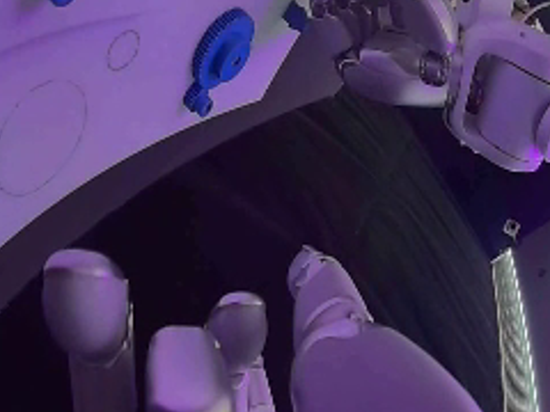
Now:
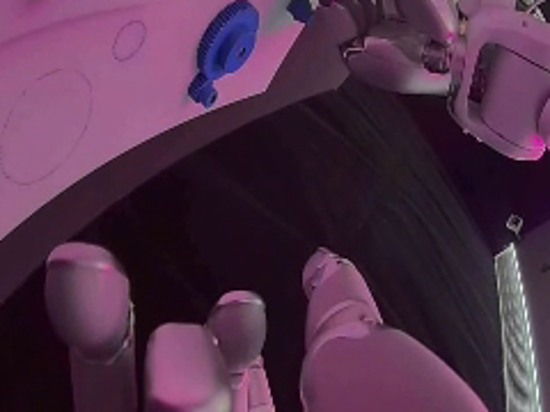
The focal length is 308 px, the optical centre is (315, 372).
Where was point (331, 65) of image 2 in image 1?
[326, 74]
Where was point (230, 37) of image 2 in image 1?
[225, 46]
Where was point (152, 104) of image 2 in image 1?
[148, 113]
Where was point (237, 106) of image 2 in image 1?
[232, 114]
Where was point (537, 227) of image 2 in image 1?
[534, 231]
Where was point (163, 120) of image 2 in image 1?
[159, 129]
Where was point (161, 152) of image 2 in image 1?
[157, 160]
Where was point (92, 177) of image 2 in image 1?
[89, 186]
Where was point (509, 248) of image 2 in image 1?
[507, 253]
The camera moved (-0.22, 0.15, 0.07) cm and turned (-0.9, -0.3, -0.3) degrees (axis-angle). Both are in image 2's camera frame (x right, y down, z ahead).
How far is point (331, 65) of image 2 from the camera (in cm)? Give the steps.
Match in image 1: (326, 74)
Lens distortion: too large to triangulate
Depth ≈ 47.1 cm
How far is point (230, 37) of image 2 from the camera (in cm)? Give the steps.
Match in image 1: (225, 46)
Lens distortion: too large to triangulate
Depth ≈ 18.1 cm
